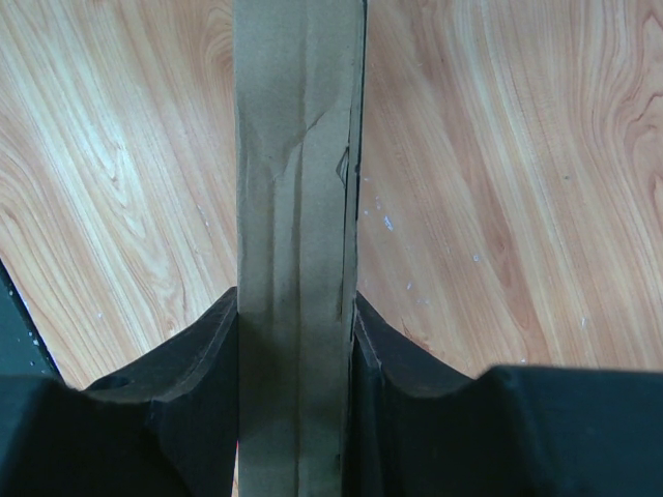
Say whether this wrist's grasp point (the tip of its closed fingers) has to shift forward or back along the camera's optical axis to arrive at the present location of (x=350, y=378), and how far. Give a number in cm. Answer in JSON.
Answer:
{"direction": "back", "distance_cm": 3.4}

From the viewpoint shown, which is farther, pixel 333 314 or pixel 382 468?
pixel 333 314

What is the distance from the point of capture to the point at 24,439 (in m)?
0.033

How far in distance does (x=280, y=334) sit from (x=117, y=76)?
18.6 cm

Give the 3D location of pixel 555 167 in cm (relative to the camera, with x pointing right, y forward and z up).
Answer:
(12.1, 25.2, 4.4)

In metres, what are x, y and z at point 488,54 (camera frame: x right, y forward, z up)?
(0.082, 0.239, 0.102)

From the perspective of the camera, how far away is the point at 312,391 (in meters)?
0.119

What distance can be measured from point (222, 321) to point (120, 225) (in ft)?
0.528

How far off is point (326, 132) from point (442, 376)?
0.062m

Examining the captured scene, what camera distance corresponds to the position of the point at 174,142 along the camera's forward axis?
233 mm

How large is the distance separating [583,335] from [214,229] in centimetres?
22.1

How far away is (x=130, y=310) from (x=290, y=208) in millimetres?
178

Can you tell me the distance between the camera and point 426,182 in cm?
24.8

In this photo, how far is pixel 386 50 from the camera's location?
23.4cm

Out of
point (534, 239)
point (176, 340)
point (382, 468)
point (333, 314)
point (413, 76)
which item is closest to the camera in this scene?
point (382, 468)

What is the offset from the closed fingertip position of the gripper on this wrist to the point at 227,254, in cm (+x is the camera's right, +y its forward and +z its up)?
(-3.9, 9.8, 1.4)

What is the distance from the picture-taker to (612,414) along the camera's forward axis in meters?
0.034

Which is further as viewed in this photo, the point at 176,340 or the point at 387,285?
the point at 387,285

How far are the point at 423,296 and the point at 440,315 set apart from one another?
0.051 ft

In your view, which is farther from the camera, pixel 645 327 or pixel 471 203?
pixel 645 327

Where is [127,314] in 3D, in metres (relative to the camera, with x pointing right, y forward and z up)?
(-0.118, 0.247, -0.038)

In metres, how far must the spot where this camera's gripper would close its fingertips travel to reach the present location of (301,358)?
0.035

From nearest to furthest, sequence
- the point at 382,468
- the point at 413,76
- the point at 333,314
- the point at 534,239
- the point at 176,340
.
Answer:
the point at 382,468 → the point at 176,340 → the point at 333,314 → the point at 413,76 → the point at 534,239

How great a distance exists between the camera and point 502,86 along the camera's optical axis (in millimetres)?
242

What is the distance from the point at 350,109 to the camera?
10.8cm

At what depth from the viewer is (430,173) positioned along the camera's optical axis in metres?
0.247

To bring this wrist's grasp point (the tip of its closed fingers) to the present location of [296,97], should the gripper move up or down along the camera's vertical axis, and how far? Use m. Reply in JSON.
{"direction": "up", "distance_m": 0.054}
